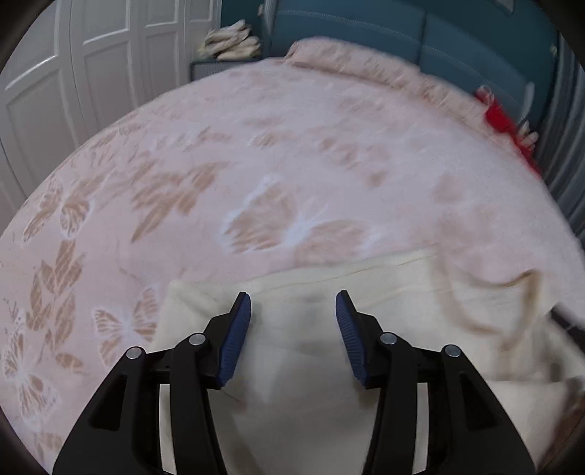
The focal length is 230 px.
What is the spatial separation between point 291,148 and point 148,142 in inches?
8.17

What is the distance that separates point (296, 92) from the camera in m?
0.472

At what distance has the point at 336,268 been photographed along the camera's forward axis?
0.545 feet

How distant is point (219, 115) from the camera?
0.330 metres

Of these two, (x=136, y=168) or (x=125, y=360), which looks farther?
(x=136, y=168)

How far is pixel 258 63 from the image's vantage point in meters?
0.803

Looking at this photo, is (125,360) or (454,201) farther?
(454,201)

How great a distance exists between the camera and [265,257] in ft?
0.550

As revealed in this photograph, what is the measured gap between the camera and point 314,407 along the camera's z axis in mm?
102

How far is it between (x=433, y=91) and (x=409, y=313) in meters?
1.119

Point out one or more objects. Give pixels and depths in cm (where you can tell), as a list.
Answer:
- cream garment (303, 350): 12.4 cm
- bed (292, 154): 26.8 cm
- teal padded headboard (420, 33)

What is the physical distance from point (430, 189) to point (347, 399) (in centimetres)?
28.0

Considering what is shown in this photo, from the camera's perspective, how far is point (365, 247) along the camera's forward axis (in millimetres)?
187

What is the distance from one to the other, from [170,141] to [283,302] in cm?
26.8

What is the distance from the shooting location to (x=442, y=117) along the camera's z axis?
0.688 meters

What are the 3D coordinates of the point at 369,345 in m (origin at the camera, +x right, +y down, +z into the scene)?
(0.029, 0.040, 0.073)

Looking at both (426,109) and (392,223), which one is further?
(426,109)

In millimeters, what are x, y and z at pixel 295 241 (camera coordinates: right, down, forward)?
(3, 3, 181)
